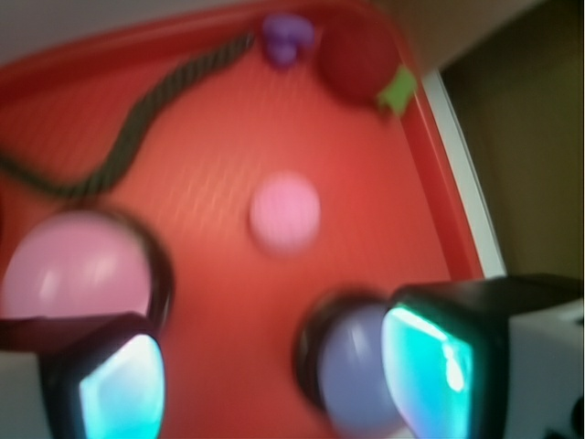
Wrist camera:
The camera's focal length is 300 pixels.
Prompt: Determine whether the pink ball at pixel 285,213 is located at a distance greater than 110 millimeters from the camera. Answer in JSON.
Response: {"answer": true}

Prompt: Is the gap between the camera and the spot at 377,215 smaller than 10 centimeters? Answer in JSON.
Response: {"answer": false}

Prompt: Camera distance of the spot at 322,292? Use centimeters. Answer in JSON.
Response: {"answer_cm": 21.4}

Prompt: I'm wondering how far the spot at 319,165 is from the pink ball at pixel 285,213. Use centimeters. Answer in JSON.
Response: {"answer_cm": 5.4}

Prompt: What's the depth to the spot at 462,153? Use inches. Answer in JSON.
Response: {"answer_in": 10.3}

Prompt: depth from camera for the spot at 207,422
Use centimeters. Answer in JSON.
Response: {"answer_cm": 19.0}

